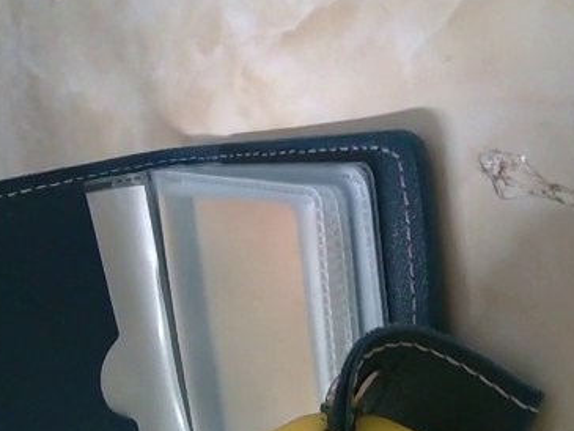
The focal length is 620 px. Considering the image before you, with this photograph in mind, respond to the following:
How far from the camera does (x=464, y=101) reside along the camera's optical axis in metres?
0.093

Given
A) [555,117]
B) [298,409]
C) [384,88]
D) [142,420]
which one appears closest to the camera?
[555,117]

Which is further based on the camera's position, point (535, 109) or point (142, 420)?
point (142, 420)

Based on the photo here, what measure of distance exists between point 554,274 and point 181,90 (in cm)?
10.2

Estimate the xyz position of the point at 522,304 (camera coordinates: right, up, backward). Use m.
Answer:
(0.036, -0.014, -0.092)

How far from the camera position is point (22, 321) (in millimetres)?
139

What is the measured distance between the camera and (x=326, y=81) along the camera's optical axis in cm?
11.6

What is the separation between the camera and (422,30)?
9.7 centimetres

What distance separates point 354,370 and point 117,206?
0.083 metres

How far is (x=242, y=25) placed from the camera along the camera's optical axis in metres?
0.132

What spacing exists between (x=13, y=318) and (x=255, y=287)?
0.172 feet

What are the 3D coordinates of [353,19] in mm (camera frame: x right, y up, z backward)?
(12, 34, -108)

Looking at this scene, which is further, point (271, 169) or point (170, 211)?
point (170, 211)

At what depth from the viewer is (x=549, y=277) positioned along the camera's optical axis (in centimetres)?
8.8

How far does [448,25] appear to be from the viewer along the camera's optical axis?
9.3 cm

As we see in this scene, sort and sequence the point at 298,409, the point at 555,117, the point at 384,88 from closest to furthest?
the point at 555,117, the point at 384,88, the point at 298,409

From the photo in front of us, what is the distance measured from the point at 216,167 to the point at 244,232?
0.056 ft

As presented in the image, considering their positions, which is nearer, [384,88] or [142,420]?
[384,88]

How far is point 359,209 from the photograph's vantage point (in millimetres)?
105

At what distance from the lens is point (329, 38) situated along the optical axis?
0.113 m

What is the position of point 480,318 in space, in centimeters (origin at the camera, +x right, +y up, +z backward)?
(3.2, -1.7, -9.9)
